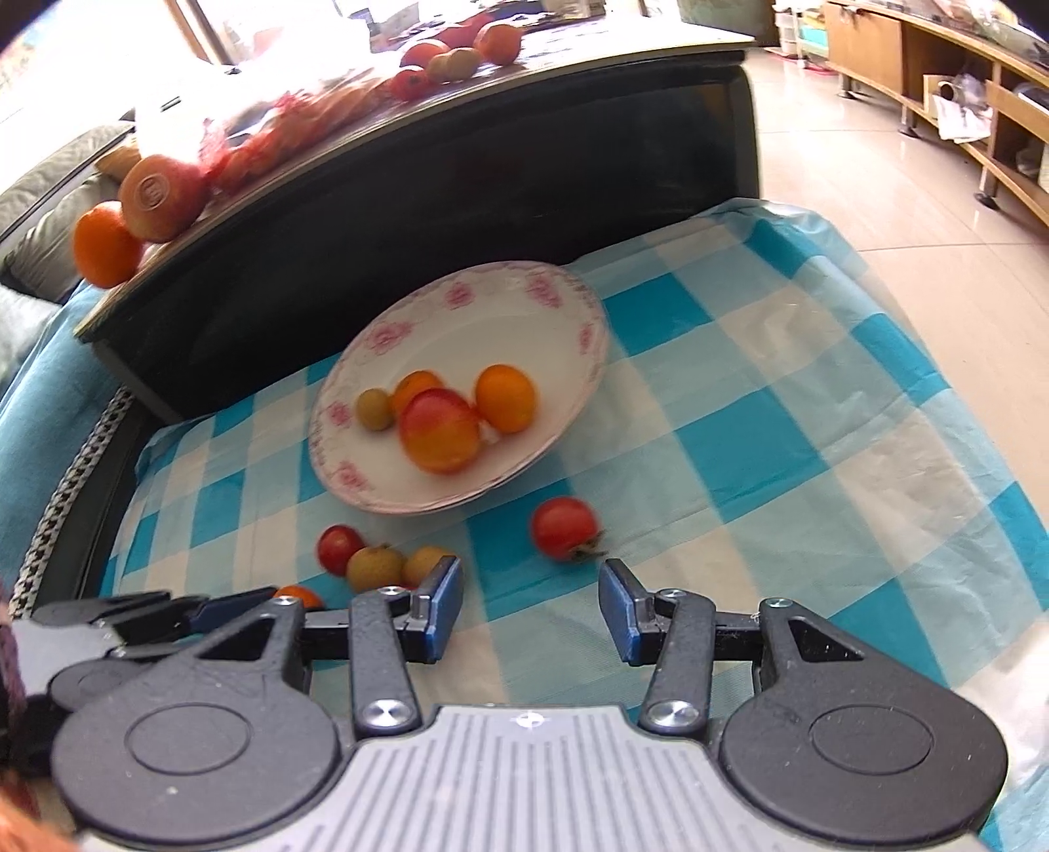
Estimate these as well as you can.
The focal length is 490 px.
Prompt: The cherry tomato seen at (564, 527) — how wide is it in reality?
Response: roughly 1.2 inches

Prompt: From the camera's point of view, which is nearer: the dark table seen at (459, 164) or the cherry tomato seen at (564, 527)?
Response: the cherry tomato

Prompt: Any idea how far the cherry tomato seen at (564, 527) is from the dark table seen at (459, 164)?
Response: roughly 9.1 inches

